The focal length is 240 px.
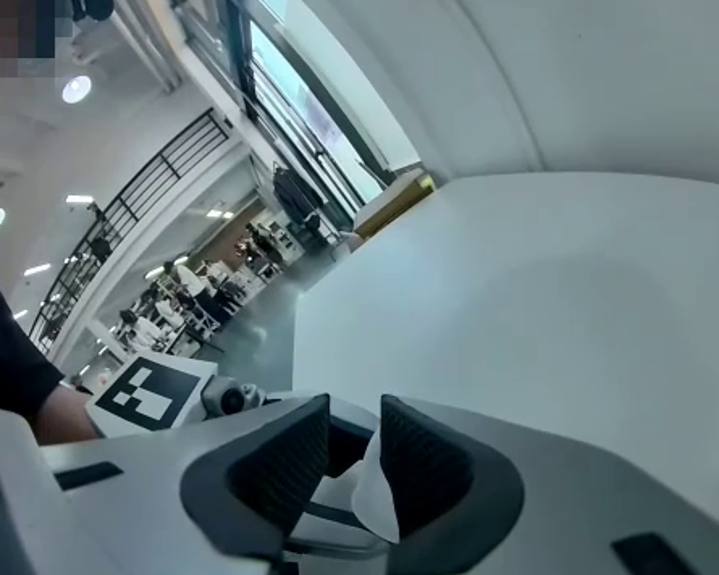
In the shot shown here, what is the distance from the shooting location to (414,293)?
0.394 meters

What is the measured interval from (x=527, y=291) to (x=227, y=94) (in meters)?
4.598

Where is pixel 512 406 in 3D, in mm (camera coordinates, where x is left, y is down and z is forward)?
(-134, 105, 181)

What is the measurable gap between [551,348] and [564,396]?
0.164 ft

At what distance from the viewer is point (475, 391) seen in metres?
0.213

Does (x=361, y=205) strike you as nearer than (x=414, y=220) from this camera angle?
No

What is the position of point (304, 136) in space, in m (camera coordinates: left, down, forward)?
(0.563, -1.541, 2.208)

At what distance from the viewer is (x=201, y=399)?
138mm

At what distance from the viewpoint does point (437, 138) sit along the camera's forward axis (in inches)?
24.04

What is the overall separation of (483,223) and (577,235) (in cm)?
17.9

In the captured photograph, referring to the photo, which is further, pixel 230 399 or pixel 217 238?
pixel 217 238

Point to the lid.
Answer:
(369,501)

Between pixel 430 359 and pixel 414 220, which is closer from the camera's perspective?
pixel 430 359

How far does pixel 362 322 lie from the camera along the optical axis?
423mm

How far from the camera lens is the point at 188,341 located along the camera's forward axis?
3.898 meters

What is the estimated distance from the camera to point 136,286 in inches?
160.75

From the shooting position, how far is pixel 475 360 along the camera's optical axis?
23.7 cm

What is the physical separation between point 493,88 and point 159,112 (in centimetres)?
571.4
